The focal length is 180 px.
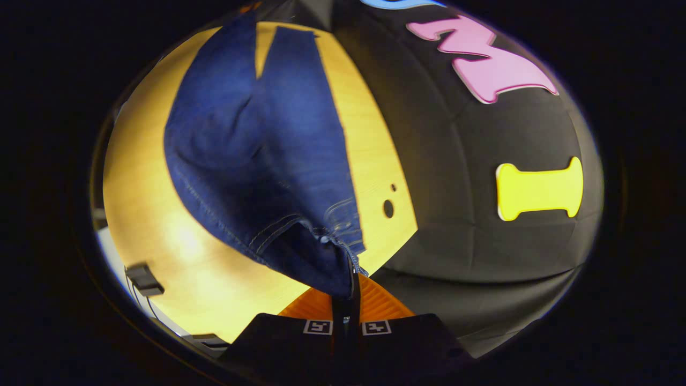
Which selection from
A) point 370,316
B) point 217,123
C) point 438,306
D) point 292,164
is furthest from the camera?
point 438,306

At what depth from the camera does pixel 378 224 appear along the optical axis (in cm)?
43.5

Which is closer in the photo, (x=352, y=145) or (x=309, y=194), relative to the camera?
(x=309, y=194)

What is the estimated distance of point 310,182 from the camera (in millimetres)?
288

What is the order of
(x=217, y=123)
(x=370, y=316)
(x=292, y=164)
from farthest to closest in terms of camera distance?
(x=292, y=164) > (x=217, y=123) > (x=370, y=316)

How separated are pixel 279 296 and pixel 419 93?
2.007ft

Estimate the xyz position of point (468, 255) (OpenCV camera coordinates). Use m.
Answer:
(0.404, 0.216, 0.421)

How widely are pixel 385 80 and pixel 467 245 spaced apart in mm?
641

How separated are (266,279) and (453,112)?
557 mm

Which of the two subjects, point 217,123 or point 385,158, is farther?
point 385,158

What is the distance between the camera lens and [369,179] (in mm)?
436

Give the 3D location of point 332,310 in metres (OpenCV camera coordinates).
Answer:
(-0.007, 0.074, 0.079)

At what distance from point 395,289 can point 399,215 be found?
339 millimetres

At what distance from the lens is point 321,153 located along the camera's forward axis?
31.3cm

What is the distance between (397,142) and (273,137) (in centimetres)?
38.8

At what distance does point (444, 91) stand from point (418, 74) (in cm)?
9.2

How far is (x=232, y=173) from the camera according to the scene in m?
0.195

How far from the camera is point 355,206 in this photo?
37.3 centimetres

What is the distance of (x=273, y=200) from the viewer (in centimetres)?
22.9

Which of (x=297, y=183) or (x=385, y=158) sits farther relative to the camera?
(x=385, y=158)

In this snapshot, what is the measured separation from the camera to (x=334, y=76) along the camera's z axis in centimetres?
42.2

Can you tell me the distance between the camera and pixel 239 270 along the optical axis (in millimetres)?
199

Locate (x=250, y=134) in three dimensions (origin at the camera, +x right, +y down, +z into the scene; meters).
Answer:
(-0.141, -0.107, 0.214)
